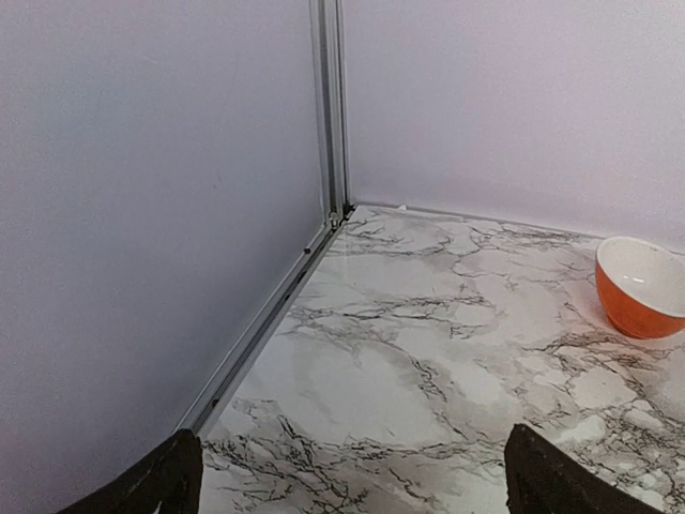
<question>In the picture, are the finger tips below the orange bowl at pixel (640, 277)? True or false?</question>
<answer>true</answer>
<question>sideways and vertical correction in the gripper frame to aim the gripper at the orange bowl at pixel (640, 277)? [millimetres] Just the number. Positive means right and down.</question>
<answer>279, 37</answer>
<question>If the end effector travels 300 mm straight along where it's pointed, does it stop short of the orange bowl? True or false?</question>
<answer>false</answer>
